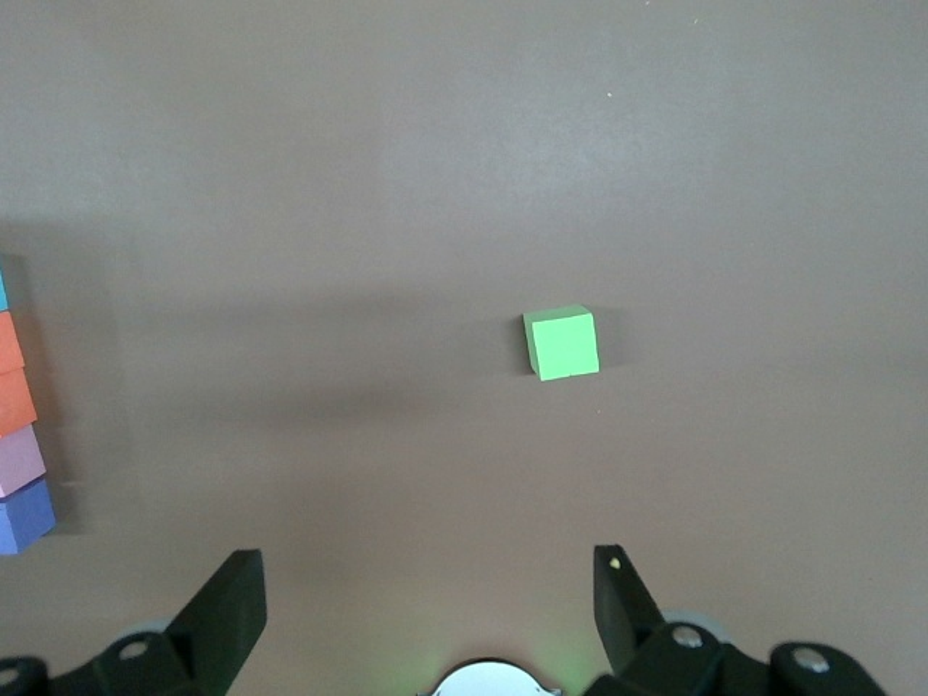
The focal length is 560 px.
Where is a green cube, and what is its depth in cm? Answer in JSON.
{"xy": [561, 334], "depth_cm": 54.2}
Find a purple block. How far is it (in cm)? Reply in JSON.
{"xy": [21, 457], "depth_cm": 59.6}
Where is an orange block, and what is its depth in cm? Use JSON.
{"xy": [18, 412], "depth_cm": 59.2}
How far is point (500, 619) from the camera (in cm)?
68.4
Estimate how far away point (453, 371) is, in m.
0.609
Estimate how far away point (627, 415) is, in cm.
62.1
